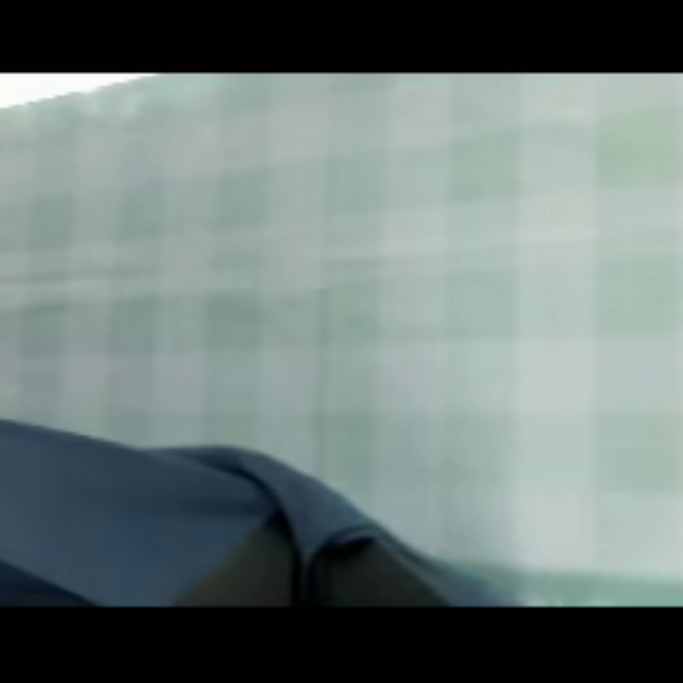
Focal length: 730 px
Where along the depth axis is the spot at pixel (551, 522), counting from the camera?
15.3 inches

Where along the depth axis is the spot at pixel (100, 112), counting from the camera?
21.4 inches

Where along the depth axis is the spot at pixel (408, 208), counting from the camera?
17.8 inches

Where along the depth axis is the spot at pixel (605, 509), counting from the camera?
15.0 inches

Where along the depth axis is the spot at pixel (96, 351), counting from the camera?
20.0 inches

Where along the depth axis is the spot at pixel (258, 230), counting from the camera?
19.0 inches

